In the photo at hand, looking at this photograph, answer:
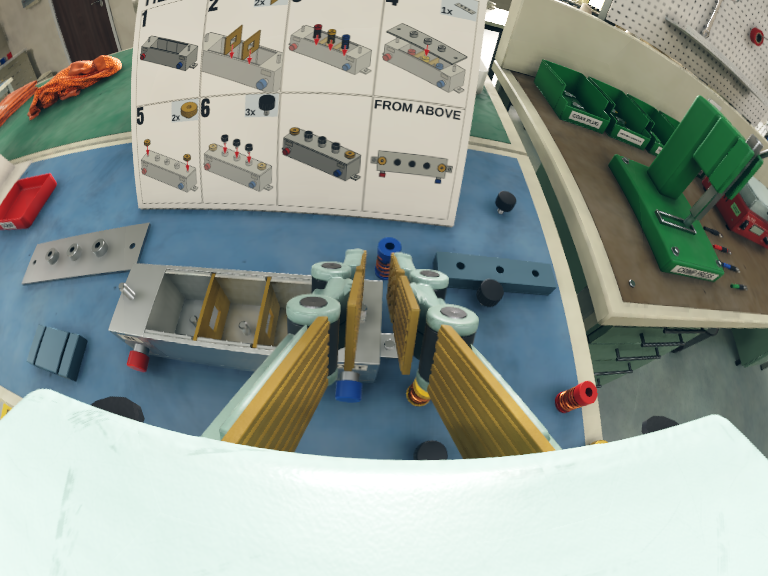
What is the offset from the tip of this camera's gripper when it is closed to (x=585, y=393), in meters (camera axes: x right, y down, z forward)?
(0.187, 0.097, 0.052)

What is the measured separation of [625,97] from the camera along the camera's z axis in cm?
64.7

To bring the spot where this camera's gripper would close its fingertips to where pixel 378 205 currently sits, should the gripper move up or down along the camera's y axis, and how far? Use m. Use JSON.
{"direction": "up", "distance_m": 0.093}

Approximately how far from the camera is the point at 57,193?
0.371 m

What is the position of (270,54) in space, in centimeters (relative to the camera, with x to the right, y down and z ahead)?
(-12.2, -25.1, 28.0)

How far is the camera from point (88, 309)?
0.931 ft

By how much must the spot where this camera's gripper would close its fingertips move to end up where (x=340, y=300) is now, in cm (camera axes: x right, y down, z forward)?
(-1.5, 0.7, -5.8)

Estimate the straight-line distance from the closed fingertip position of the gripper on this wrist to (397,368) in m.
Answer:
0.124

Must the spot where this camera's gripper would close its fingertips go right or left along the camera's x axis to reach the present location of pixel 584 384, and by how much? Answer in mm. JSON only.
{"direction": "right", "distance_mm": 188}

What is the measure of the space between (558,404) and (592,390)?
0.140ft

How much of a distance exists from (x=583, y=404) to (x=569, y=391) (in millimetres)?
24

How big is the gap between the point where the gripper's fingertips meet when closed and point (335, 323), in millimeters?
80

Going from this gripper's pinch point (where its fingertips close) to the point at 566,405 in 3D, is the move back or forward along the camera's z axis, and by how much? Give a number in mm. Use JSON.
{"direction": "forward", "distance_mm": 75}

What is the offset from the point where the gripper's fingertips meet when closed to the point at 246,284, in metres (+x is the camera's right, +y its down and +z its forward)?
(-0.115, -0.002, 0.071)

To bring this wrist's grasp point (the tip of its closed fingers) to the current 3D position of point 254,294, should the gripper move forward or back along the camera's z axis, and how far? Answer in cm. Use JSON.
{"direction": "forward", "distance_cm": 8.6}

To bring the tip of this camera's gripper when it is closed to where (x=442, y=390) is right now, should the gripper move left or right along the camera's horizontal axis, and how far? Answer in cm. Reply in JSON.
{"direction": "right", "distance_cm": 2.5}

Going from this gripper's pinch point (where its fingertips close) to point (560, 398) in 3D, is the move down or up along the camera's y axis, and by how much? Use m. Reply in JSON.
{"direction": "down", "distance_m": 0.111}

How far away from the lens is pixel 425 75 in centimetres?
29.8

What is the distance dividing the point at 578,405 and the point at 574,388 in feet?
0.056

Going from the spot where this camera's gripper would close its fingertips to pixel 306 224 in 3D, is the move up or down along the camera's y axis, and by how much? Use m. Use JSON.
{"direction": "up", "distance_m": 0.072}
